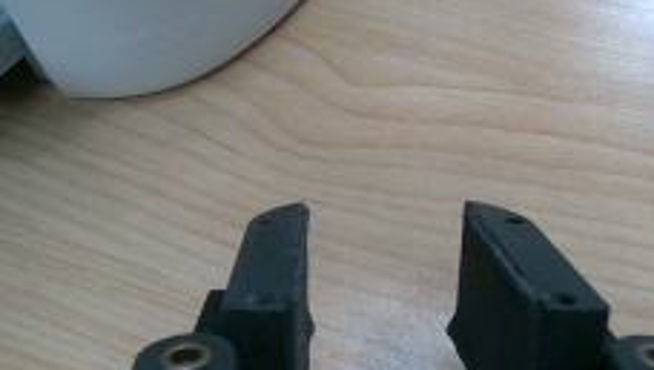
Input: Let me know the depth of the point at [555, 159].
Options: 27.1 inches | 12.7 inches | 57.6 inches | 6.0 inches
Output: 6.0 inches
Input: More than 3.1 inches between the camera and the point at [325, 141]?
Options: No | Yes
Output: Yes
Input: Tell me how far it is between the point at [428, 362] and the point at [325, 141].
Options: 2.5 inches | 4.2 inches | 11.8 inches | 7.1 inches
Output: 2.5 inches
